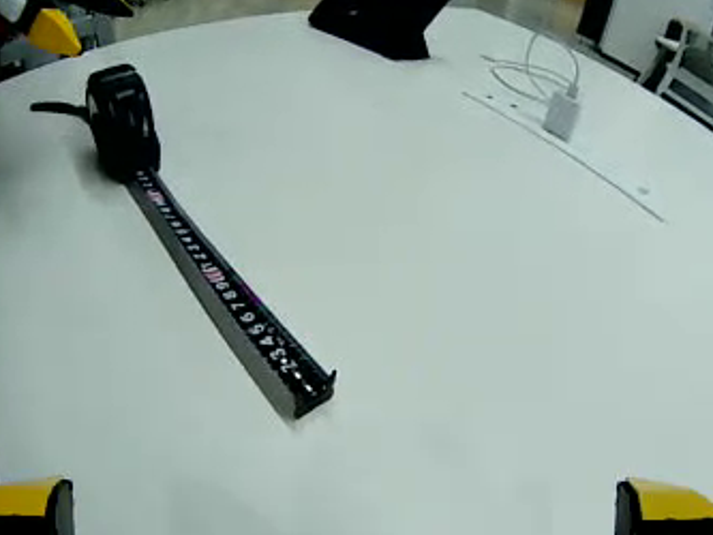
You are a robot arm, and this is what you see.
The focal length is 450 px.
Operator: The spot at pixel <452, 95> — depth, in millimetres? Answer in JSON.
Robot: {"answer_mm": 549}
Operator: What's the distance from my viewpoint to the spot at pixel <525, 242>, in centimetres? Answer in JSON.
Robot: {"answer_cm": 34.6}
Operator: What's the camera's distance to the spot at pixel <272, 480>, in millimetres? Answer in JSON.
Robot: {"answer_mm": 192}
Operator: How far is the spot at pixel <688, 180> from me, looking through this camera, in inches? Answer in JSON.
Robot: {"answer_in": 20.4}
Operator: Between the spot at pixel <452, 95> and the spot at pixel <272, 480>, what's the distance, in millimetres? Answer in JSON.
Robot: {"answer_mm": 507}
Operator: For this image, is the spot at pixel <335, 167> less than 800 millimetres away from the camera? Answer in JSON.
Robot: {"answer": true}
